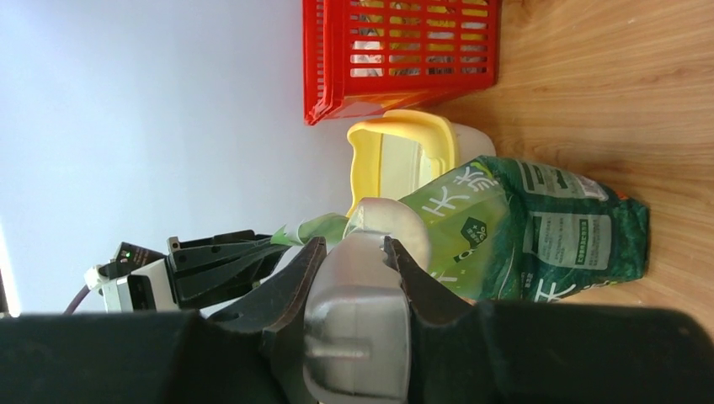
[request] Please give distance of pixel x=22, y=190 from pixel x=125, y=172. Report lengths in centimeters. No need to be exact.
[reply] My estimate is 22 cm.
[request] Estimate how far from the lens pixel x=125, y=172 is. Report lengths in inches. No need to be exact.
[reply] About 33 in from the camera.
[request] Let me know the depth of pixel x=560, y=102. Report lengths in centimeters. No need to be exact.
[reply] 38 cm.
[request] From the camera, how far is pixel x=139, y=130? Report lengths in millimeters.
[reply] Roughly 824 mm.
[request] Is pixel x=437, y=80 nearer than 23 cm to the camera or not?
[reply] no
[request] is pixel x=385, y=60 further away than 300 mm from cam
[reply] yes
